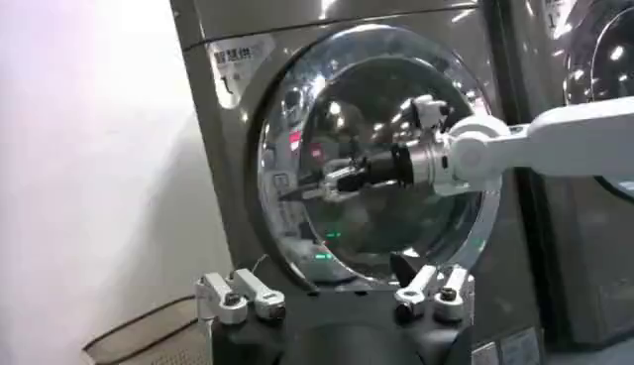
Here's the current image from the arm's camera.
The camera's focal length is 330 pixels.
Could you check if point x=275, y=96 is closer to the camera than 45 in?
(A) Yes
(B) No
A

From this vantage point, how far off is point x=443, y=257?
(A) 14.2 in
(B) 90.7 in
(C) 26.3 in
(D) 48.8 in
C

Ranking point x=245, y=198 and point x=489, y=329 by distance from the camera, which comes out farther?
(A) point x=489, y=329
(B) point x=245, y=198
A

